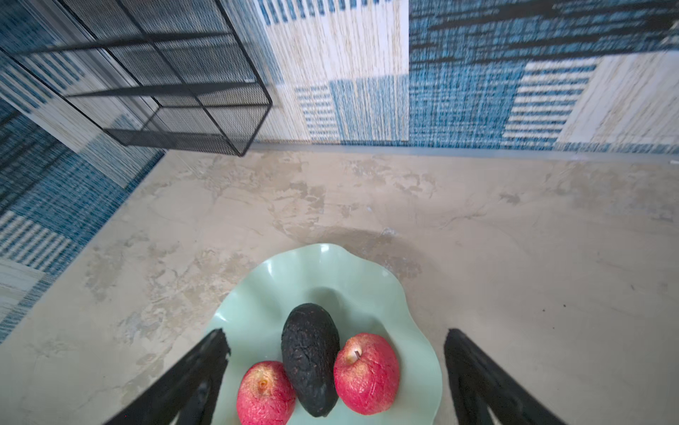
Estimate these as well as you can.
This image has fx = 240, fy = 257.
At which pixel can you see the dark avocado, and how far away, in inches? If something is missing from the image, reply "none". column 310, row 357, 8.6 inches
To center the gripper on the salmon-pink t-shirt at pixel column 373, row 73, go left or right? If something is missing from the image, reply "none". none
how much left or right till im lined up with the mint-green fruit bowl at pixel column 323, row 272
Report lengths in inches. Use signs: + is left. If something is missing from the image, reply "none". 0.5
